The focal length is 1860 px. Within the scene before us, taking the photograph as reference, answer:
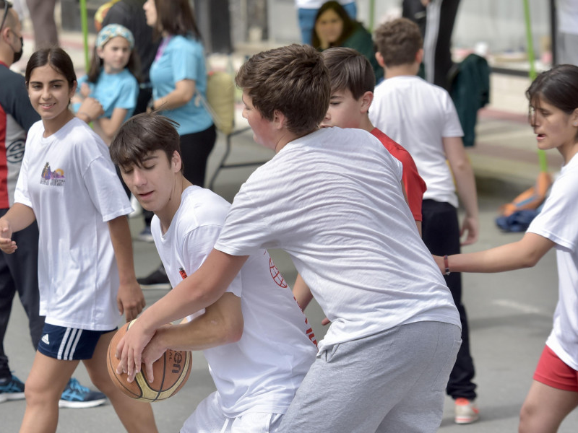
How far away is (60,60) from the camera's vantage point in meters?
7.56

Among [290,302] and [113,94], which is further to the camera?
[113,94]

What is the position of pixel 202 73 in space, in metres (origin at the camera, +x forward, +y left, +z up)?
(13.21, 0.61, 1.02)

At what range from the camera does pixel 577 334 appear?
21.5 ft

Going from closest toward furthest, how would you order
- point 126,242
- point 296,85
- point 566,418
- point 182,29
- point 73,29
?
point 296,85
point 126,242
point 566,418
point 182,29
point 73,29

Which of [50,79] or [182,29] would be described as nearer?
[50,79]

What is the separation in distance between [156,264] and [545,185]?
4.05 meters

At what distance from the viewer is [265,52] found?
16.2 feet

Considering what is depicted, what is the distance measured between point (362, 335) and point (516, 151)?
16.4 metres

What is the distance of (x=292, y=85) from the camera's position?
15.5ft

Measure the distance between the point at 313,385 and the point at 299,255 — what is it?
343 millimetres

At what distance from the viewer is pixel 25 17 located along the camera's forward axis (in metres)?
46.8

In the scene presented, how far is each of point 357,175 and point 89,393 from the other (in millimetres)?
5034

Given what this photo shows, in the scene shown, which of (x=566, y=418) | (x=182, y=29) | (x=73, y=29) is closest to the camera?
(x=566, y=418)

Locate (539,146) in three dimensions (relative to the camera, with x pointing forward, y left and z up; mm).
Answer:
(6648, -896, 249)

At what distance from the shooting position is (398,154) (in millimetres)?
6865

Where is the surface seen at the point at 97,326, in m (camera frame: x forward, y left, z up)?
(7.39, 0.76, -0.44)

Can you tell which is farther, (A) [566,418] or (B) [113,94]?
(B) [113,94]

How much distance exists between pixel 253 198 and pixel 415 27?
15.2 ft

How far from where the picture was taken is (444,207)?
9.01 m

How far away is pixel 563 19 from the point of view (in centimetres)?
1499

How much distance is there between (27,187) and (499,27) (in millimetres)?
19533

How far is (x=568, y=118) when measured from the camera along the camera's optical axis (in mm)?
6508
